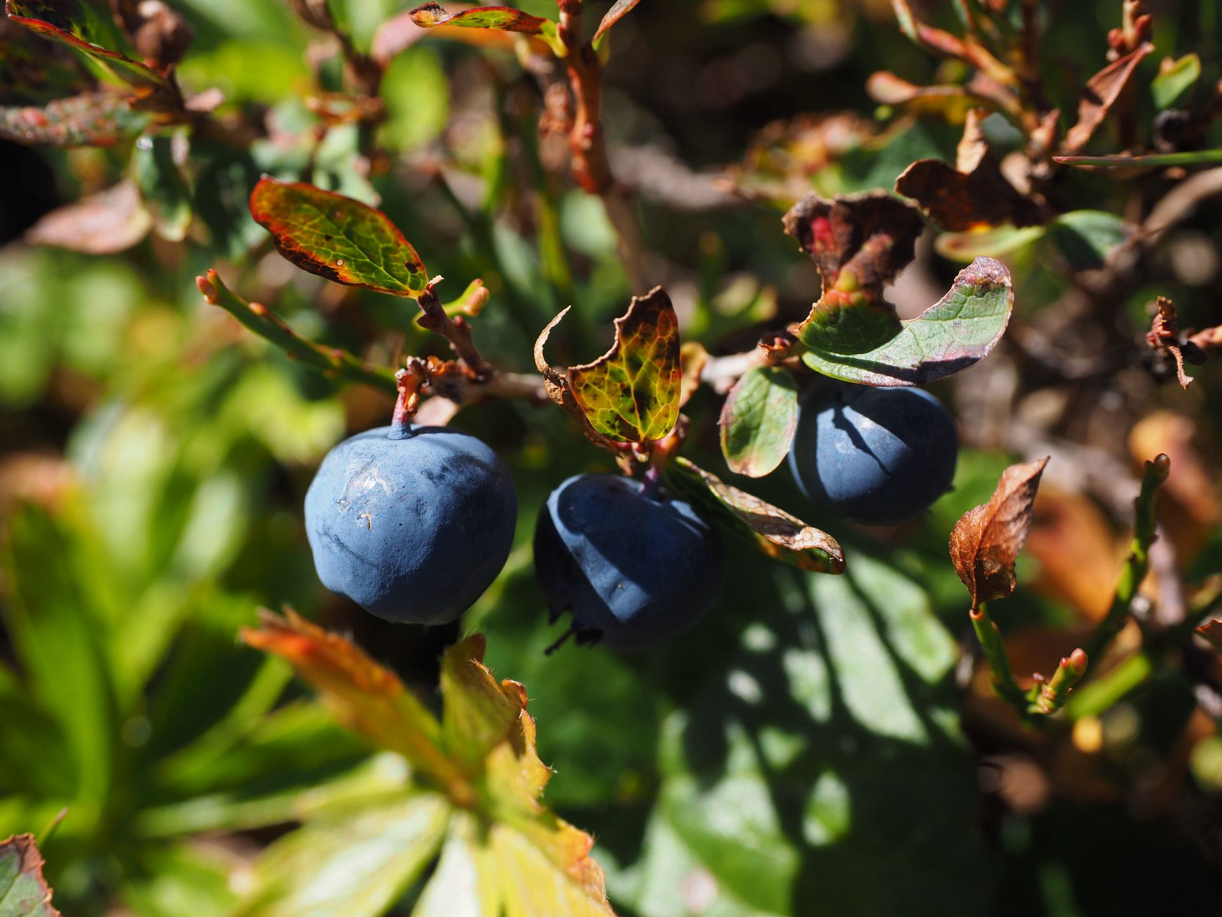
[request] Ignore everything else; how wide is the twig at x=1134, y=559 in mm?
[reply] 1 mm.
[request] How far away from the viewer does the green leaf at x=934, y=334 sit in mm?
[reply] 54 mm.
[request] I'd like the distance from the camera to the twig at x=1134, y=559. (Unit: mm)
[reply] 64 mm.
